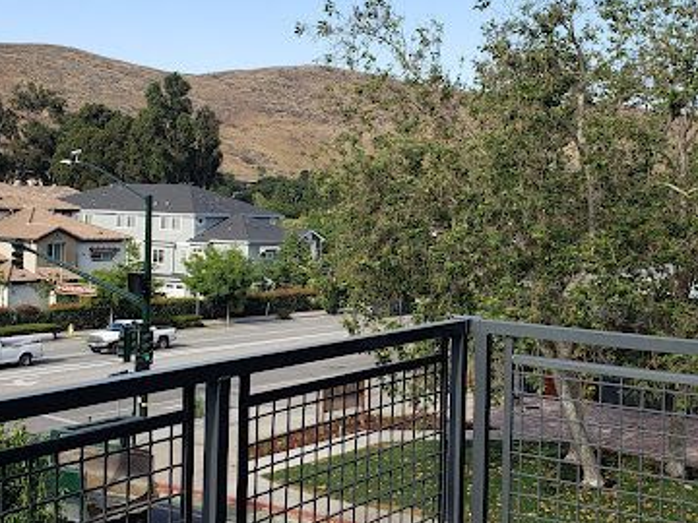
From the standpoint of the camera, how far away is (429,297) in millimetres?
19564

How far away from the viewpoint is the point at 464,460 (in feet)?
12.8

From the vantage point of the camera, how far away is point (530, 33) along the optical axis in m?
19.7

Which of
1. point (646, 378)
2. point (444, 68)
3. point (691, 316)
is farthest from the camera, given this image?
point (444, 68)

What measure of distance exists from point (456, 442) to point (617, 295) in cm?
1381

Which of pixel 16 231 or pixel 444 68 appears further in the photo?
pixel 16 231

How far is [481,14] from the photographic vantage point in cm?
2036

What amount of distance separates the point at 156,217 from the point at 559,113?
5121 cm

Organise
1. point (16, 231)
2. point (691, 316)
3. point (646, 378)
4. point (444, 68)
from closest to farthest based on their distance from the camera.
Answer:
point (646, 378)
point (691, 316)
point (444, 68)
point (16, 231)

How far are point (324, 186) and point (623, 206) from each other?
5.92 m

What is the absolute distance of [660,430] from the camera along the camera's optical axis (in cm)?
352

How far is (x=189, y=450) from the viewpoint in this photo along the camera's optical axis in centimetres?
253

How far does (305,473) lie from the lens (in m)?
3.10

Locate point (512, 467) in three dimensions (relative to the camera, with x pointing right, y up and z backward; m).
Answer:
(0.61, -0.77, -4.07)

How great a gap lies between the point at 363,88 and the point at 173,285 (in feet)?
132

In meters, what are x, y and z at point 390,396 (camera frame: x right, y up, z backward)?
(0.13, -0.41, -3.37)

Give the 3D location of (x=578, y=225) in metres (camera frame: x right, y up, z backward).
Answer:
(3.89, 0.61, -18.53)

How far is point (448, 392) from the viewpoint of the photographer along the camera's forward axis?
3851mm

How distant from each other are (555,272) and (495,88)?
4249mm

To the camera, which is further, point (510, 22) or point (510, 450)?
point (510, 22)

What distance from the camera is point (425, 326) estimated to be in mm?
3745

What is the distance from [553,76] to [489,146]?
1.77m

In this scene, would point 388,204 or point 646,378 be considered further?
point 388,204
